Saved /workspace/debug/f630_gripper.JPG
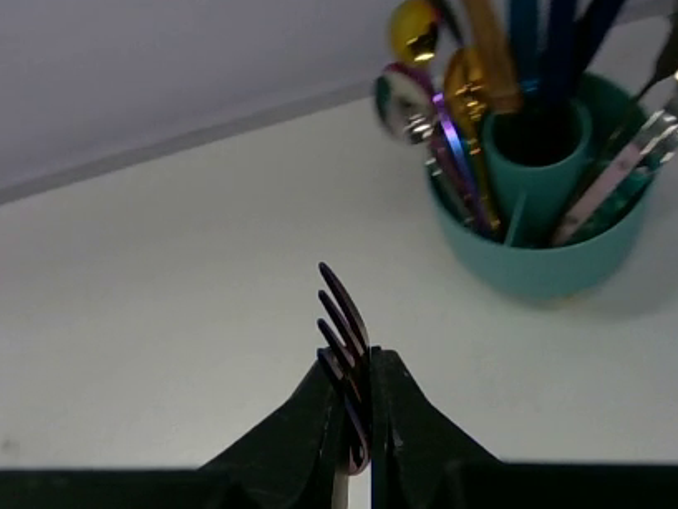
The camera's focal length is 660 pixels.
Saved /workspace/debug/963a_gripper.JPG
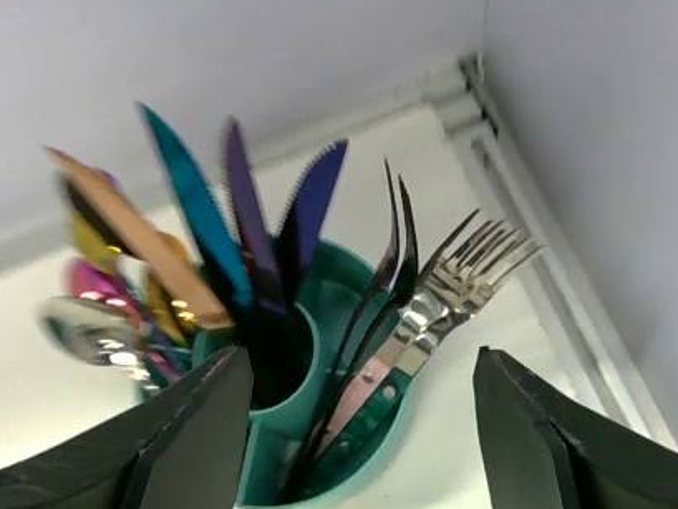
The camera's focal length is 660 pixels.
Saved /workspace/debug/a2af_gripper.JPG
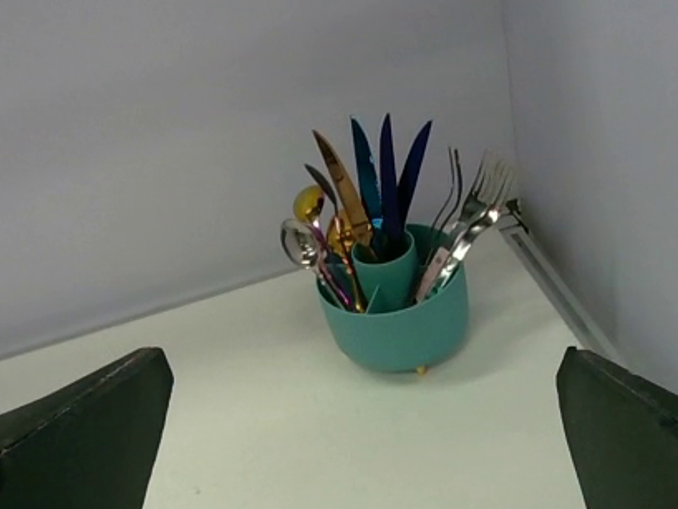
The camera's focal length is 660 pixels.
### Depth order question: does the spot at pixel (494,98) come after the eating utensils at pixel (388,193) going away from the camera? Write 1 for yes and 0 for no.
1

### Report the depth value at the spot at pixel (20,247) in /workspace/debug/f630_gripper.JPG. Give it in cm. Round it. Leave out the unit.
64

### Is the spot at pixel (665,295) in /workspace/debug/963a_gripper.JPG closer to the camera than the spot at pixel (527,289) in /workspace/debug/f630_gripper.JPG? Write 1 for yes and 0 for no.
1

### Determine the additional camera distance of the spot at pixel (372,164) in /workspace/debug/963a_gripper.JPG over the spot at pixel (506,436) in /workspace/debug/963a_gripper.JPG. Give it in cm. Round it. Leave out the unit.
38

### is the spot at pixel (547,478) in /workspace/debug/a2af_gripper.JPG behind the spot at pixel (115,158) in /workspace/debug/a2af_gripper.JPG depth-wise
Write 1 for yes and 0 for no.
0

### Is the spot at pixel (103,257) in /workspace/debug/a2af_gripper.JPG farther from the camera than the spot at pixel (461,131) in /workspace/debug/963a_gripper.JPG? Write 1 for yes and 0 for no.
1

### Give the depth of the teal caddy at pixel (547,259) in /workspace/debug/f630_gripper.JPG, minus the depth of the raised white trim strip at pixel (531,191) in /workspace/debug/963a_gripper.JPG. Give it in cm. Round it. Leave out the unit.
-9

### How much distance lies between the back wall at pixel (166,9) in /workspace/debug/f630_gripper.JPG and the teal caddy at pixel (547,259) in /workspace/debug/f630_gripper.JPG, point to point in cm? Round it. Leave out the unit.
37

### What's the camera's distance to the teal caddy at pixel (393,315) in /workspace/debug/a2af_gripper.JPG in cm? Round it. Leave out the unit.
59

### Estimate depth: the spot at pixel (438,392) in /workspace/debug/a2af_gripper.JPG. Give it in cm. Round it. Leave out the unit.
62

